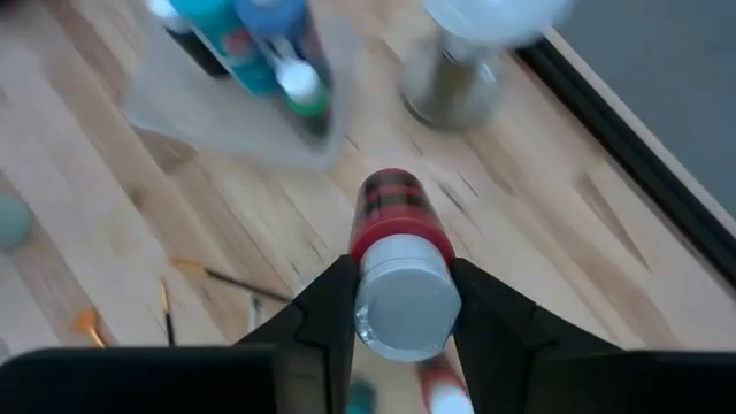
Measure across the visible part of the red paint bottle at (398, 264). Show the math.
True size: about 2.2 cm
Edges: (360, 268), (447, 261)
Apparent size = sqrt((447 - 360)^2 + (268 - 261)^2) = 87 px
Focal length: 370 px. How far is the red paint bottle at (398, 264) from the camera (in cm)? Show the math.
Distance = focal length * true size / apparent size = 370 * 2.2 / 87 = 9.4 cm
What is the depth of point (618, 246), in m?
0.349
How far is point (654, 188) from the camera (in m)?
0.345
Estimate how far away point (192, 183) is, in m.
0.377
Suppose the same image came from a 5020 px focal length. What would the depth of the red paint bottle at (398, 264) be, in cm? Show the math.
Distance = focal length * true size / apparent size = 5020 * 2.2 / 87 = 126.9 cm
